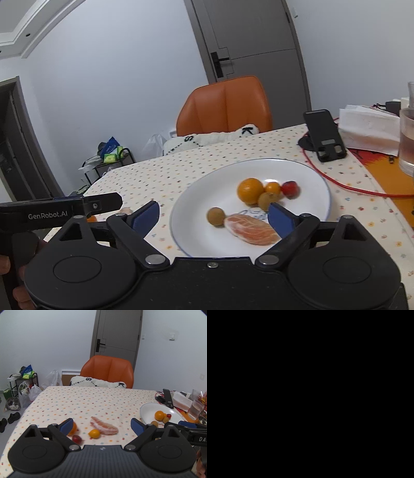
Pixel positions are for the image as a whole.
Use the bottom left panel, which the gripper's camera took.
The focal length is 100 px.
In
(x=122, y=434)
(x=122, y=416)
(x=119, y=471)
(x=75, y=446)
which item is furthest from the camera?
(x=122, y=416)

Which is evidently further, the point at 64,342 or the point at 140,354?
the point at 140,354

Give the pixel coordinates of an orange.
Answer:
[73, 430]

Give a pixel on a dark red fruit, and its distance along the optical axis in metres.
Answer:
(76, 438), 0.203 metres

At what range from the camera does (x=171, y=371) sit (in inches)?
36.27

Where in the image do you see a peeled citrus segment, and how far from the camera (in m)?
(104, 427), 0.249 m

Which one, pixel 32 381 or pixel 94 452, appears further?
pixel 32 381

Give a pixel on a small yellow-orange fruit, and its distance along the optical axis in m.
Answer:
[94, 433], 0.230 m

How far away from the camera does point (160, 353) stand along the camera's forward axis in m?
1.064

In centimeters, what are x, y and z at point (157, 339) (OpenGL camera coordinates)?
(80.7, 84.0, -106.5)

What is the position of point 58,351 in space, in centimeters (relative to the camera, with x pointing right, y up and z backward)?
(-75.8, 77.0, -140.2)

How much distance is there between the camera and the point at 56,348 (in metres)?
1.365

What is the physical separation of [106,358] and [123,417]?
68.3 centimetres

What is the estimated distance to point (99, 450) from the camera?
57mm

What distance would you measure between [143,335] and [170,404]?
1.542 metres

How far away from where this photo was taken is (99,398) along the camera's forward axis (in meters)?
0.427

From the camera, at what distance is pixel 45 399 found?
0.355 meters

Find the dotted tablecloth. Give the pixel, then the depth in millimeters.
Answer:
(90, 400), 405 millimeters

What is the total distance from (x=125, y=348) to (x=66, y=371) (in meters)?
1.135

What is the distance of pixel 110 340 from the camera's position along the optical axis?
146.9 centimetres

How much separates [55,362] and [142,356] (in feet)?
5.068
